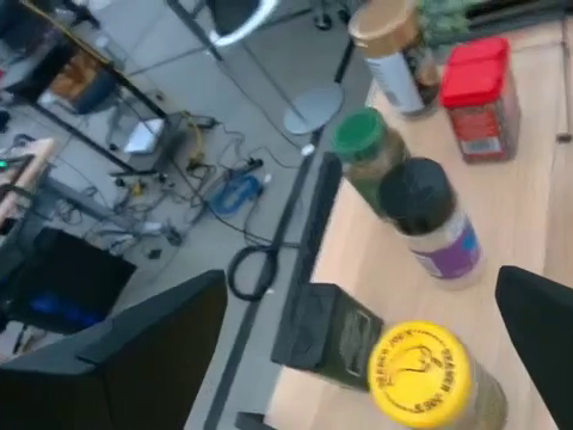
In pixel coordinates where y counts downward from the top row, which of the yellow lid or the green-lidded jar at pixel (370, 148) has the smaller y value? Answer: the green-lidded jar
Towing the yellow lid and the green-lidded jar away from the lens together, is the green-lidded jar the trailing one? Answer: no
